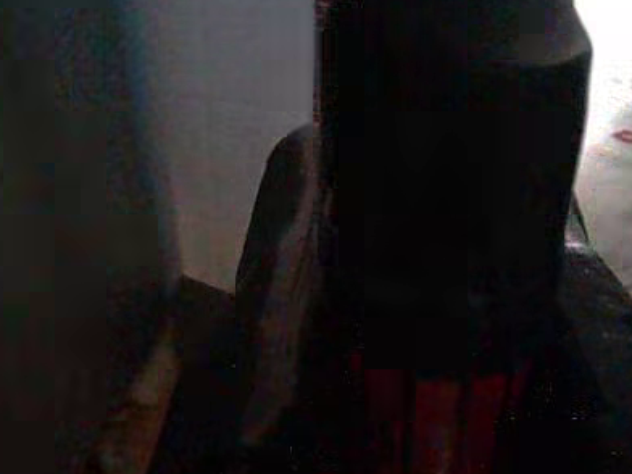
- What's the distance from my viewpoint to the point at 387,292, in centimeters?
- Approx. 6.1 centimeters
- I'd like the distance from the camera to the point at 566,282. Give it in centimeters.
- Approx. 6.7 centimeters
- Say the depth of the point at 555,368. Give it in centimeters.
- Approx. 6.2 centimeters
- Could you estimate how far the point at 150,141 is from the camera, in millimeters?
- Approx. 1044 millimeters
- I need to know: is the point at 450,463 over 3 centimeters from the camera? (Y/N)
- Y
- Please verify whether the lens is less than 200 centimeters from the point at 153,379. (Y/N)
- Y
